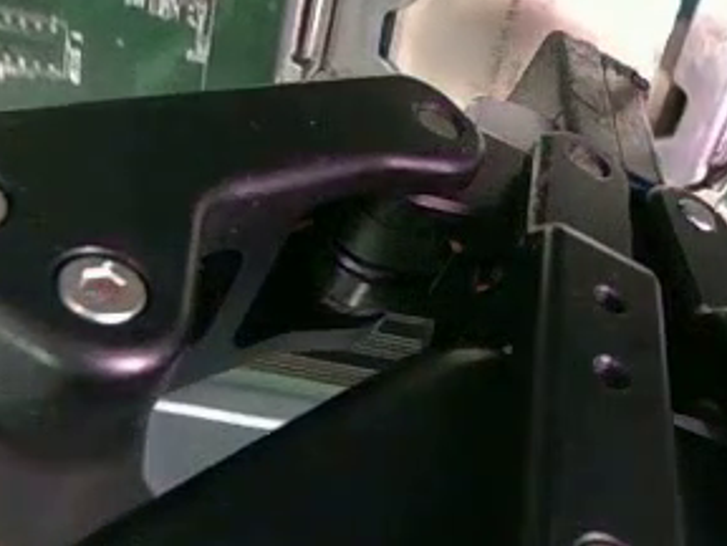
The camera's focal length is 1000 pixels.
Operator: From the camera, how far is point (670, 155) (inches)?
Robot: 7
Operator: Distance between point (564, 198) and point (670, 155) please
I need it in inches.
Robot: 3
Operator: Given point (584, 208) and point (599, 74), return the one farther from the camera.
Robot: point (599, 74)
Operator: How far off is point (208, 312) from whoever took this picture (inches)?
Robot: 4
Operator: What's the z-distance of point (564, 198) from the camera (inches)?
Robot: 4
Operator: Looking at this photo, what's the depth of point (581, 254) (inches)?
Robot: 4
Operator: Find the real distance, not the image one, between point (599, 74) and point (581, 254). I need it in inches.
Robot: 3
